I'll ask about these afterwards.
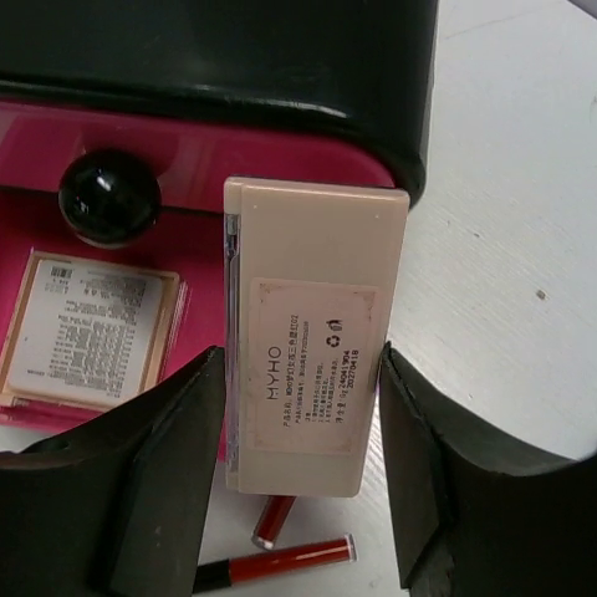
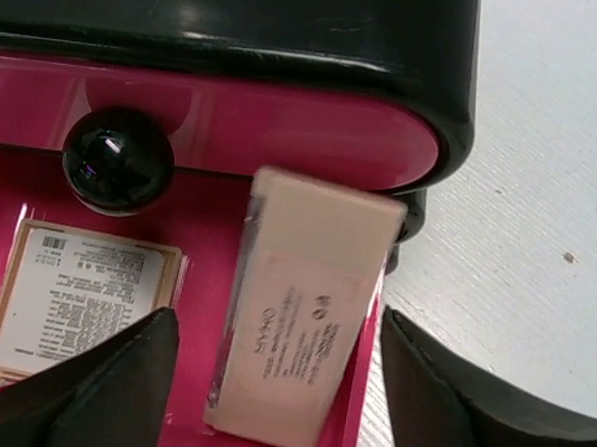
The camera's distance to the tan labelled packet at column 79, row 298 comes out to 207 mm.
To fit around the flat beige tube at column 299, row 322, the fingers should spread 45 mm.
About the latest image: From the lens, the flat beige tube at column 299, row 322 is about 174 mm away.
